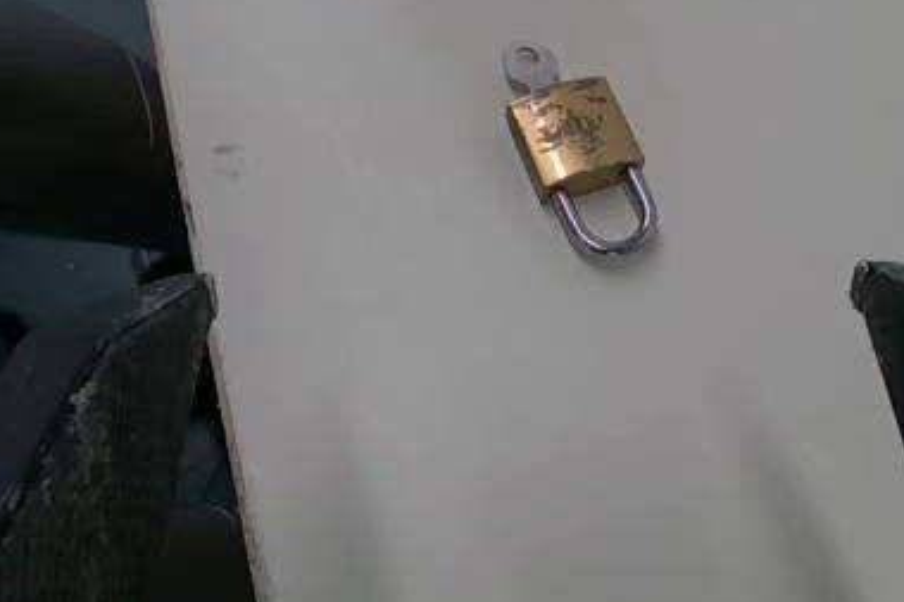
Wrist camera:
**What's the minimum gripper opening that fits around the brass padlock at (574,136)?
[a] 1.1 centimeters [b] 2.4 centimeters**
b

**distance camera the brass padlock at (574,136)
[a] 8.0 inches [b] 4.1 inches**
a

